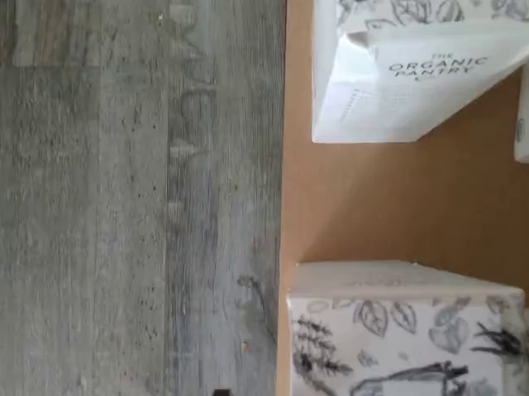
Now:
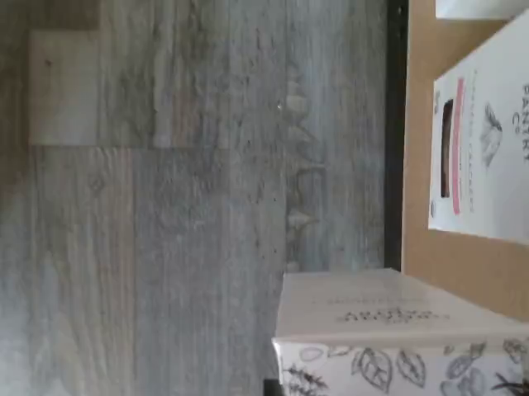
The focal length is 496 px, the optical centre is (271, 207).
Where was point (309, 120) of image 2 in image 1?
[196, 33]
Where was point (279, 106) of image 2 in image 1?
[161, 17]
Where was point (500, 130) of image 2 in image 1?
out of view
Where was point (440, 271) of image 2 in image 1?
[328, 192]
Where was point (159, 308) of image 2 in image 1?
[14, 255]
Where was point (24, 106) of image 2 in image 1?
out of view
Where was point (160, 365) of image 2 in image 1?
[14, 324]
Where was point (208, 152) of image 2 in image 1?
[76, 70]
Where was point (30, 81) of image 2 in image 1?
out of view
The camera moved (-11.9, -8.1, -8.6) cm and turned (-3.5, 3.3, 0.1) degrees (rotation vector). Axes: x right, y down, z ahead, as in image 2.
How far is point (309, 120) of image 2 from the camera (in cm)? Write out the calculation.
Match in image 1: (196, 33)
Lens distortion: small
With the camera's turn undone = (196, 33) rotated by (3.5, -3.3, -0.1) degrees = (164, -4)
Disparity in x = 164 - 309 = -145 px
Pixels from centre = 164 - 271 = -107 px
Depth = (focal length * move right - pixels from centre * move ahead) / disparity = (496 * (-11.9) - (-107) * (-8.6)) / (-145) = (-5902.4 - 920.2) / (-145) = -6822.6 / (-145) = 47.1 cm
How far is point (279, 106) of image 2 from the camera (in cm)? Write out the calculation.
Match in image 1: (161, 17)
Lens distortion: small
With the camera's turn undone = (161, 17) rotated by (3.5, -3.3, -0.1) degrees = (127, -22)
Disparity in x = 127 - 279 = -152 px
Pixels from centre = 127 - 271 = -144 px
Depth = (focal length * move right - pixels from centre * move ahead) / disparity = (496 * (-11.9) - (-144) * (-8.6)) / (-152) = (-5902.4 - 1238.4) / (-152) = -7140.8 / (-152) = 47.0 cm
